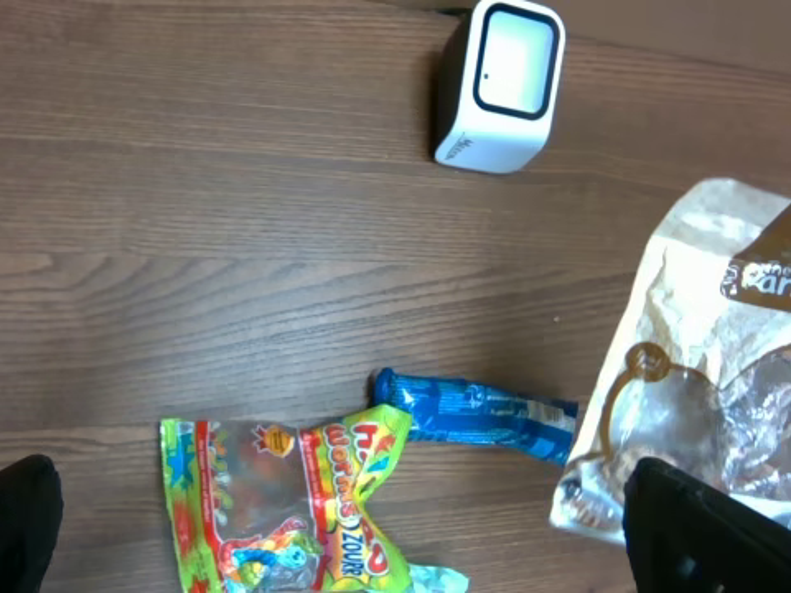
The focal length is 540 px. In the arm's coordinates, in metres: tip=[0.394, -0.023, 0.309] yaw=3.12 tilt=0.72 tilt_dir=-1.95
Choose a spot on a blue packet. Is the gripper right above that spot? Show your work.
Blue packet: at (467, 412)
Where the gripper would land: (205, 428)
Offset right in the picture: about 0.199 m
Offset up in the picture: about 0.013 m
Picture right, in the arm's axes = (cos(yaw), sin(yaw)) = (cos(3.12), sin(3.12)) = (-1.000, 0.022)
Picture up, in the arm's axes = (-sin(yaw), cos(yaw)) = (-0.022, -1.000)
Move = offset right * picture right + offset up * picture up = 0.199 * (-1.000, 0.022) + 0.013 * (-0.022, -1.000) = (-0.199, -0.009) m
New position = tip + move = (0.394, -0.023) + (-0.199, -0.009) = (0.195, -0.032) m
Length of the move = sqrt((-0.199)^2 + (-0.009)^2) = 0.199 m
Lined up (within 0.02 m)? 0.199 >= 0.02, so no
